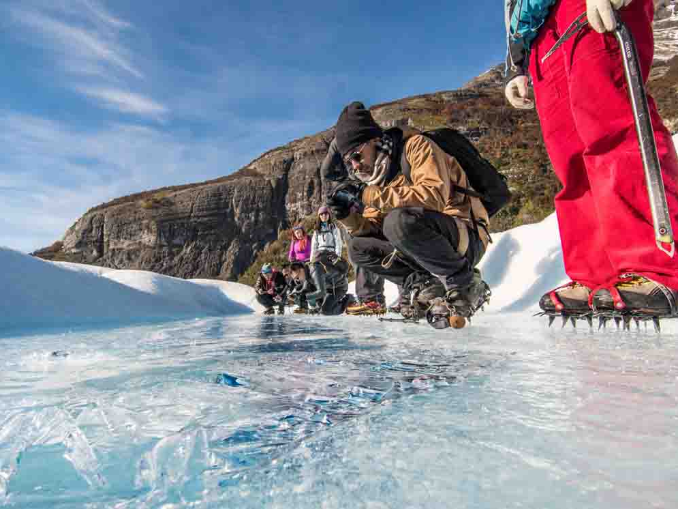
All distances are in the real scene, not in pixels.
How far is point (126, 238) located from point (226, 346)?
93.0 ft

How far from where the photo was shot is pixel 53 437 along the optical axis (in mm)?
663

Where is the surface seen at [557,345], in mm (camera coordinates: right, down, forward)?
(787, 328, 1587)

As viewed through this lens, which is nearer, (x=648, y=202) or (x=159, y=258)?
(x=648, y=202)

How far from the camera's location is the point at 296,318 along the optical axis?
524 centimetres

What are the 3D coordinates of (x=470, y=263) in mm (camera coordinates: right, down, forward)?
(774, 50, 2591)

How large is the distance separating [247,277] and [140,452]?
72.0 ft

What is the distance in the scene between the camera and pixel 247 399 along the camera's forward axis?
0.87 meters

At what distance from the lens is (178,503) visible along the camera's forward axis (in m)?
0.44

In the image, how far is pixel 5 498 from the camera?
1.58ft

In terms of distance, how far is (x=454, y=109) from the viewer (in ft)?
74.4

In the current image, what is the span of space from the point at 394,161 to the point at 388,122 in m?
21.6

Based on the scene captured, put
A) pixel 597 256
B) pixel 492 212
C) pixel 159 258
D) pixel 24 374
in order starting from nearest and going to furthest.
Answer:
pixel 24 374
pixel 597 256
pixel 492 212
pixel 159 258

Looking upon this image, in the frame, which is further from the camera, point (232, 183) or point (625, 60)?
point (232, 183)

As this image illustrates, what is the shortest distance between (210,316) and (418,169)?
6.83m

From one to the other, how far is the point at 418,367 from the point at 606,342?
844 millimetres

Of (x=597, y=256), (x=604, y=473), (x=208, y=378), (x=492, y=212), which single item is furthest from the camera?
(x=492, y=212)

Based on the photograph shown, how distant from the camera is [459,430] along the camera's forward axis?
2.06 feet

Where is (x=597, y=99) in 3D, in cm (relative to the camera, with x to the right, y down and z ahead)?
(94, -56, 160)

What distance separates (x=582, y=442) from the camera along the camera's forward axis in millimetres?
554

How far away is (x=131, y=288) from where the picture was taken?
8.39 meters

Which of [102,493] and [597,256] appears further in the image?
[597,256]

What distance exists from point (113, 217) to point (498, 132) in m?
23.2
